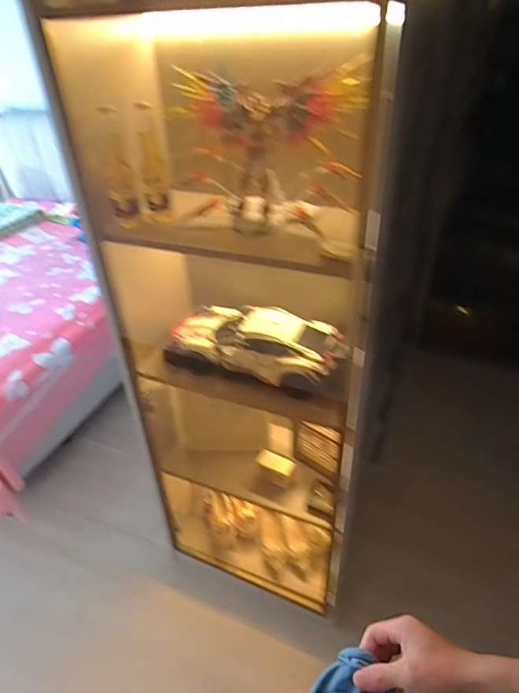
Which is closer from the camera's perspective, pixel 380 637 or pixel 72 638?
pixel 380 637

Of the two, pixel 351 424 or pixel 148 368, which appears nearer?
pixel 351 424

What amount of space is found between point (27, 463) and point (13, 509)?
16.5cm

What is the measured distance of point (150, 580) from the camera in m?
1.421

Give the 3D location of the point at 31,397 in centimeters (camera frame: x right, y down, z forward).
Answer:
(-75.3, 16.8, 147.6)

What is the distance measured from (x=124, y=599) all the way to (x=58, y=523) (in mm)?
364

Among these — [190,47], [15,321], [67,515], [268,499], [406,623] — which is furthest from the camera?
[15,321]

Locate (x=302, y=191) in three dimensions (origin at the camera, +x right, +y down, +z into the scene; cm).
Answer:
(9.4, -34.0, 98.2)

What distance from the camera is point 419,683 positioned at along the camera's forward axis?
1.479 ft

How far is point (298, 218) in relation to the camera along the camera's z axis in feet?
2.761

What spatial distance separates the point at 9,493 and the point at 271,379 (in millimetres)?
1107

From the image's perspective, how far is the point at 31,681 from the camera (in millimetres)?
1233

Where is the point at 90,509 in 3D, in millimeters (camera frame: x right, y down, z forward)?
(-611, 591, 1618)

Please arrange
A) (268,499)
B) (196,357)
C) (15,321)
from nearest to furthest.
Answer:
(196,357), (268,499), (15,321)

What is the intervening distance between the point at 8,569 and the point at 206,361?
103.3cm

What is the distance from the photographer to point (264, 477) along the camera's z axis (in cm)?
119.4

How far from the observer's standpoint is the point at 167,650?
128.1 centimetres

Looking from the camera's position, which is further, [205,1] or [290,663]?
[290,663]

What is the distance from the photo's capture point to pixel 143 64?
38.61 inches

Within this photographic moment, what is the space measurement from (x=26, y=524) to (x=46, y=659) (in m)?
0.418

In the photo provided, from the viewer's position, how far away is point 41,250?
2.373 meters

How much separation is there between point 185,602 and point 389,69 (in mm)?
1442

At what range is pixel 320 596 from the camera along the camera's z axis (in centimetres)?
129.2
